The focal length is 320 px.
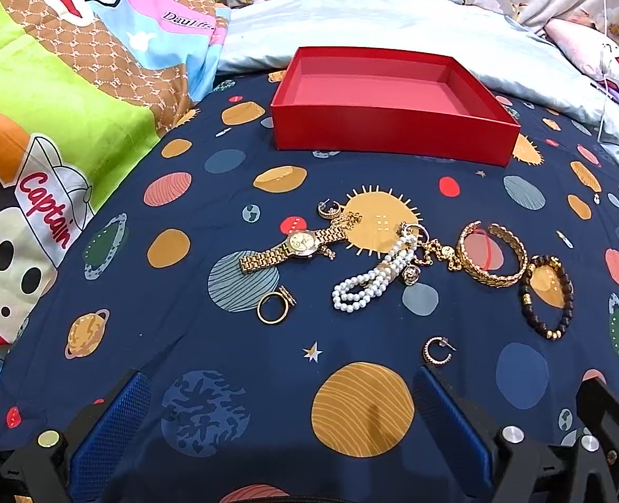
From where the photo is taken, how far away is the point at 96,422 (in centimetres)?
6.5

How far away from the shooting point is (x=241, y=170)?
287 millimetres

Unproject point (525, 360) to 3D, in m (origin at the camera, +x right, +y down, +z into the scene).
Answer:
(0.139, 0.065, 0.161)

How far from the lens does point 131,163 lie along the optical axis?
31.7 cm

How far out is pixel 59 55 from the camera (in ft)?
0.816

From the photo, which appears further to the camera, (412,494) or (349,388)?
(349,388)

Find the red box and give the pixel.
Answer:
(392, 103)

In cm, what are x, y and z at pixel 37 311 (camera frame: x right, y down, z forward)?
(-22.7, 4.6, 19.4)

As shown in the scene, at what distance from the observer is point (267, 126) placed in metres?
0.341

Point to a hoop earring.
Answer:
[437,350]

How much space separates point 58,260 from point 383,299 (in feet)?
0.930

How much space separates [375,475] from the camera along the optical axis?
129 mm

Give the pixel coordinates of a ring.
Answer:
(272, 307)

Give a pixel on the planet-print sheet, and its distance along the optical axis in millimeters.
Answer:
(173, 353), 173 millimeters

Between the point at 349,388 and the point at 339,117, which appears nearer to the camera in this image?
the point at 349,388

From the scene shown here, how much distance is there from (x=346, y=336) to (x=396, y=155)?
0.619ft

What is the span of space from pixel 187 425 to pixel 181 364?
1.48 inches

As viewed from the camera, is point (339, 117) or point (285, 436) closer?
point (285, 436)

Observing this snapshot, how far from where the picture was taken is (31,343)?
0.569ft

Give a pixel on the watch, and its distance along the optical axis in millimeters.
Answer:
(296, 246), 214 millimeters

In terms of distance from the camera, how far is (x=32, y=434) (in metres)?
0.125

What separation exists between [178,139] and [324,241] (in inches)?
9.59
